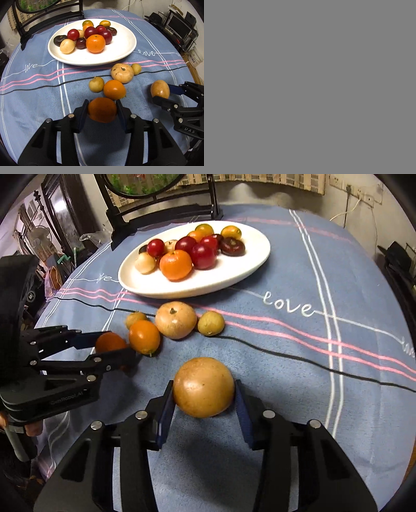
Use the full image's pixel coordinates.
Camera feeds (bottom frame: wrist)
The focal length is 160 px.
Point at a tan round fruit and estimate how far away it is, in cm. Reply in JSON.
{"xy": [203, 387], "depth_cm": 10.0}
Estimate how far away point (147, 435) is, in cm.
6.5
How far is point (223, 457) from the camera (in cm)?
10.9
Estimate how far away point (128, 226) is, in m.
0.391
